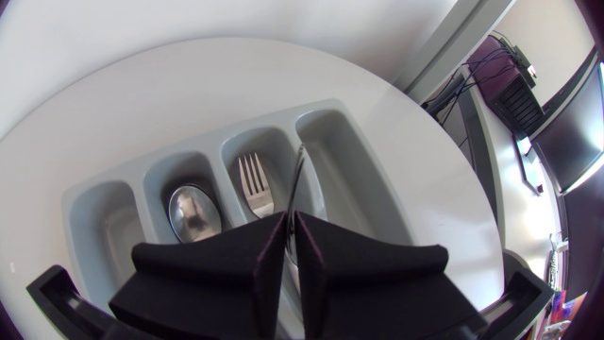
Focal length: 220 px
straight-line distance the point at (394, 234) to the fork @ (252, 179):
0.14 metres
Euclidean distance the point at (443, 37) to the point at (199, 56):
0.39 metres
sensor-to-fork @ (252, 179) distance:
0.19 metres
